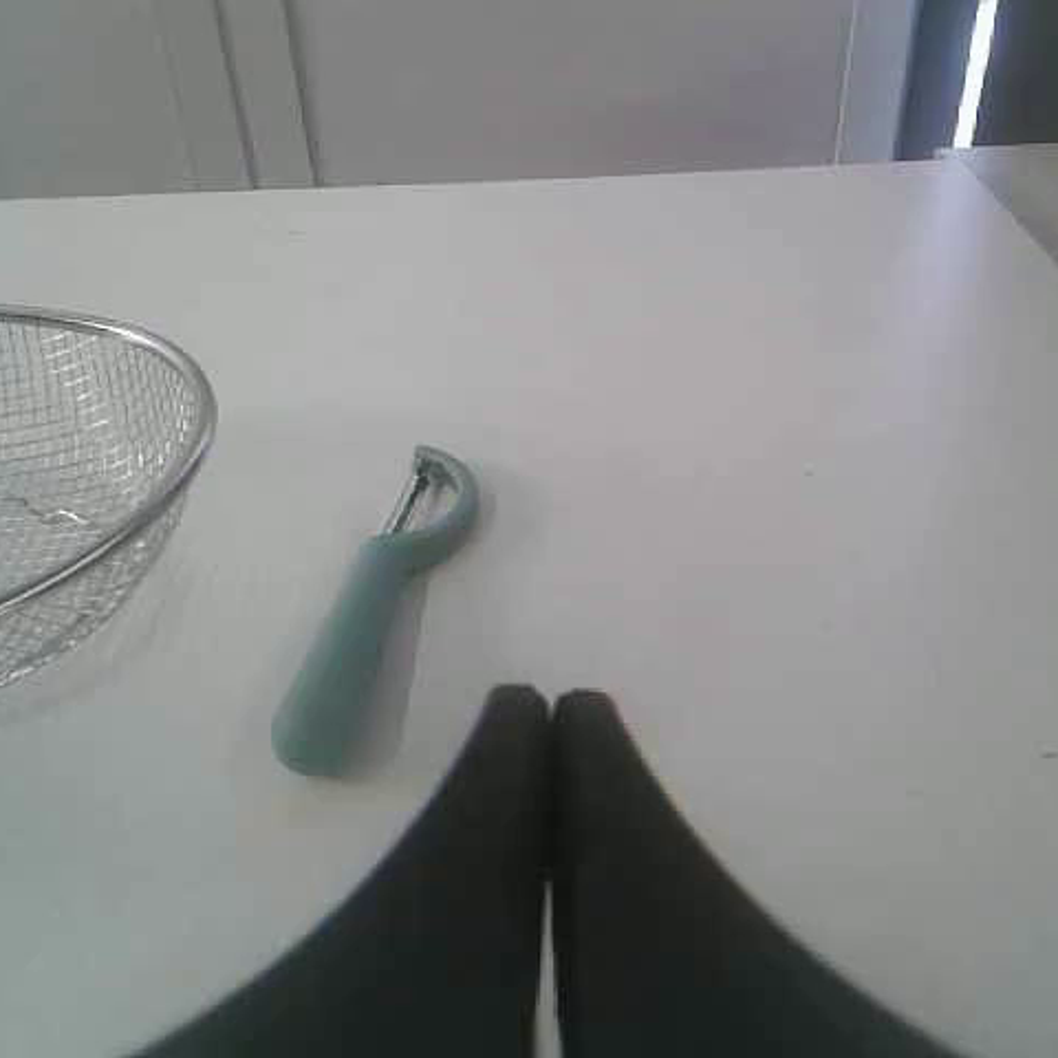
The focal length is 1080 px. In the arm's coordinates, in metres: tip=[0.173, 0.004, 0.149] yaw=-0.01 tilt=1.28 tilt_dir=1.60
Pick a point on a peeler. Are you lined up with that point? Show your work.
Peeler: pixel (366, 631)
Going straight down, the gripper lands: below the picture
Offset right in the picture ≈ -0.073 m
Offset up in the picture ≈ 0.178 m
Picture right, in the arm's axes = (cos(yaw), sin(yaw)) = (cos(-0.01), sin(-0.01)) = (1.000, -0.010)
Picture up, in the arm's axes = (-sin(yaw), cos(yaw)) = (0.010, 1.000)
Move = offset right × picture right + offset up × picture up = -0.073 × (1.000, -0.010) + 0.178 × (0.010, 1.000) = (-0.071, 0.179) m
Goal = tip + move = (0.173, 0.004) + (-0.071, 0.179) = (0.102, 0.183) m
Length of the move = √((-0.071)² + 0.179²) = 0.193 m
Lined up (within 0.02 m)? 0.193 ≥ 0.02, so no
